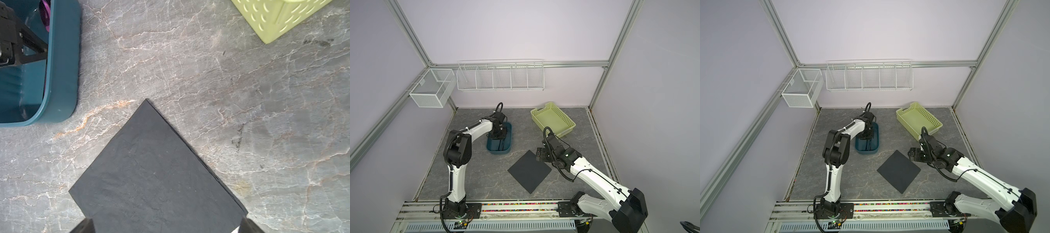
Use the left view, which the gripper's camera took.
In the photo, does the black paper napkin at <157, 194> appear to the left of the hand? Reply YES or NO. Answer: YES
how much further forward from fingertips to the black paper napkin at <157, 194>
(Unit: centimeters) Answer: about 11.7 centimeters
